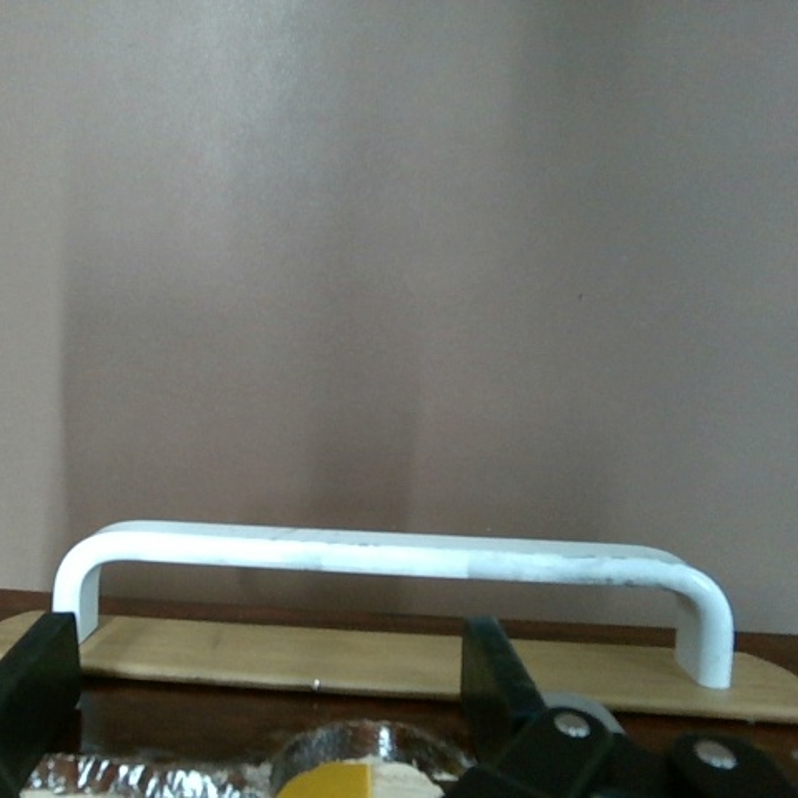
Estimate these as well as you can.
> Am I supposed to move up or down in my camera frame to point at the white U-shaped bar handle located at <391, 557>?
up
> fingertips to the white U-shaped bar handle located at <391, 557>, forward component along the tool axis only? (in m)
roughly 0.019 m
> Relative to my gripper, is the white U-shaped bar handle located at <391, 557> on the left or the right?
right
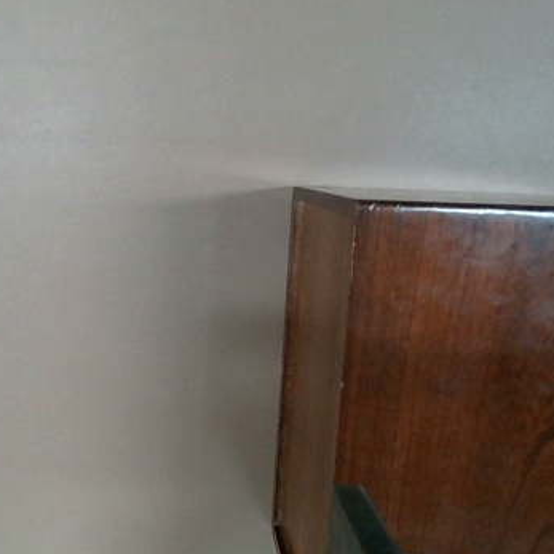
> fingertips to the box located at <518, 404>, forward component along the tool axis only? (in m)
roughly 0.220 m
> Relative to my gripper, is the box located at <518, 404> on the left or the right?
right
